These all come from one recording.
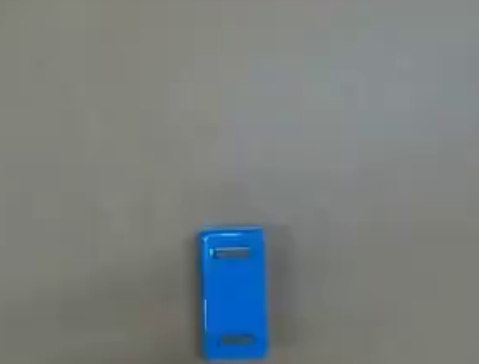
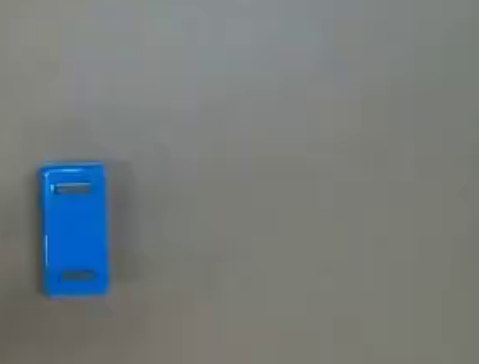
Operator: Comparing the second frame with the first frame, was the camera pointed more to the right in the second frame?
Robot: Yes.
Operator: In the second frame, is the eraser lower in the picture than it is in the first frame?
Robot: No.
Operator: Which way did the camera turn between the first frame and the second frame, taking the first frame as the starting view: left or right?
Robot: Right.
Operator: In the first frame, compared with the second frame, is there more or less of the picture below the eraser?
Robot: Less.
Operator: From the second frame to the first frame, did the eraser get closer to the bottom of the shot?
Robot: Yes.
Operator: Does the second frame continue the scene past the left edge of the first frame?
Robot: No.
